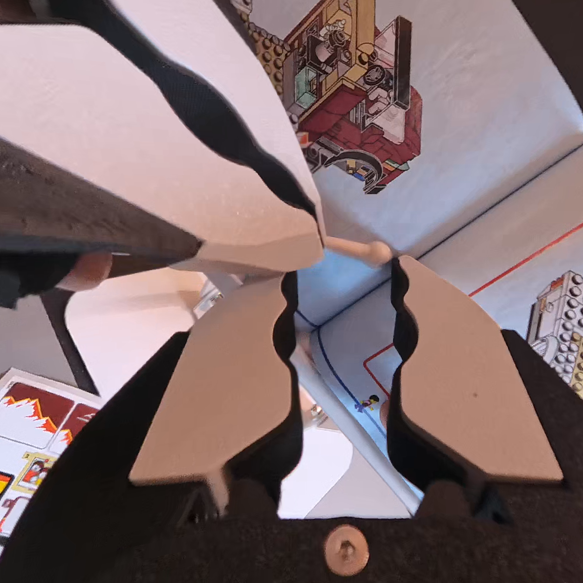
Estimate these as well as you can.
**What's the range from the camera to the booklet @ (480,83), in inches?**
Approx. 4.5 in.

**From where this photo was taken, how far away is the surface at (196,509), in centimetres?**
Approx. 6.4 cm.

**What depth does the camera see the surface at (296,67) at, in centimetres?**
Approx. 13.8 cm.

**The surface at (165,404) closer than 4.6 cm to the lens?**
No.

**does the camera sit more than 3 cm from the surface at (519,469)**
Yes.

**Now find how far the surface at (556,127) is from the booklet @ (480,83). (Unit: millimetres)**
Approx. 29 mm.

